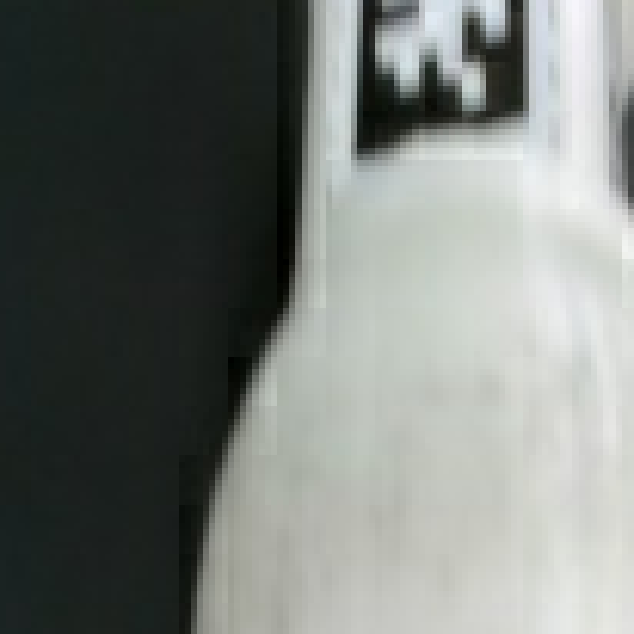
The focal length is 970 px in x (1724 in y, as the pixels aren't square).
Q: Where along the depth axis is the spot at pixel (612, 390), counting from the camera? [cm] No need to be exact. Format: JSON
A: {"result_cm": 8}
Q: Where along the depth axis is the spot at pixel (21, 83), counting from the camera? [cm] No need to be exact. Format: JSON
A: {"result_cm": 16}
Q: Where along the depth axis is the spot at pixel (384, 575), counting from the camera? [cm] No need to be exact. Format: JSON
A: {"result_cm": 8}
Q: Where along the depth axis is the spot at pixel (175, 193), counting from the camera? [cm] No need to be exact. Format: JSON
A: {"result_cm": 15}
Q: Where along the depth axis is the spot at pixel (200, 15), counting from the camera? [cm] No need to be exact. Format: JSON
A: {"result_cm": 16}
Q: Where along the depth axis is the spot at pixel (261, 156), counting from the camera? [cm] No need to be exact. Format: JSON
A: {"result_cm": 15}
Q: What distance is the spot at pixel (501, 236) from the camera at? [cm] No need to be exact. Format: JSON
A: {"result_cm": 9}
